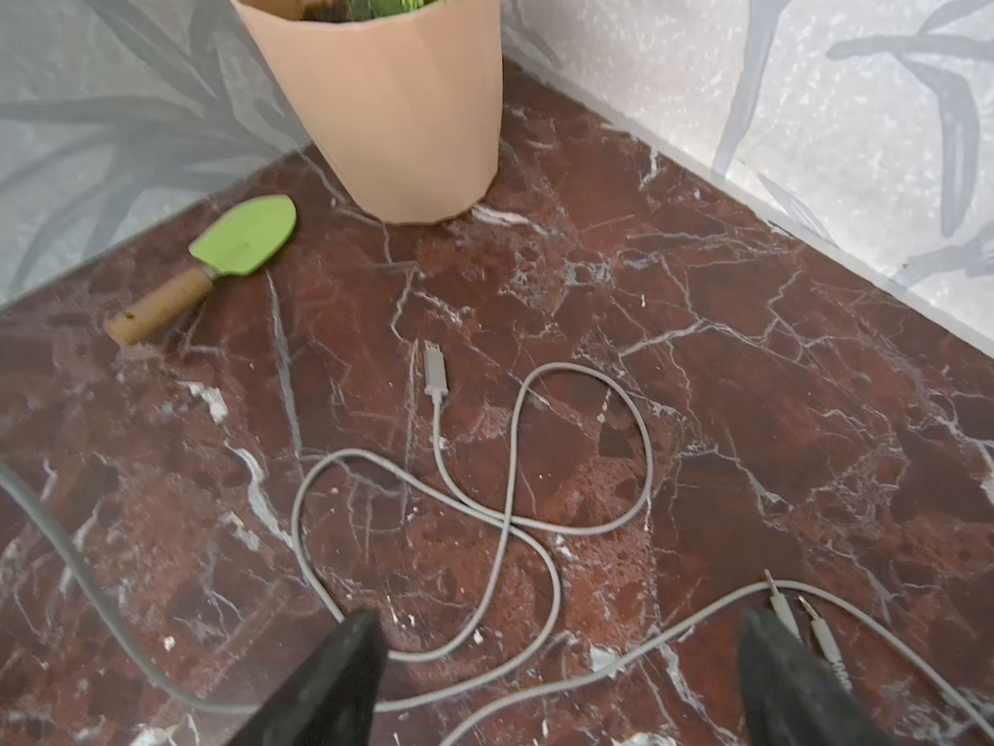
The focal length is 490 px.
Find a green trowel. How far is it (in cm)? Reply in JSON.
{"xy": [251, 230], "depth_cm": 46.9}
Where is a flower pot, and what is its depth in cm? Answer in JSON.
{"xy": [391, 86], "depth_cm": 34.2}
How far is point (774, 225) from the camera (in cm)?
46.8
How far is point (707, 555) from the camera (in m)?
0.32
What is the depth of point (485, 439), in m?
0.36
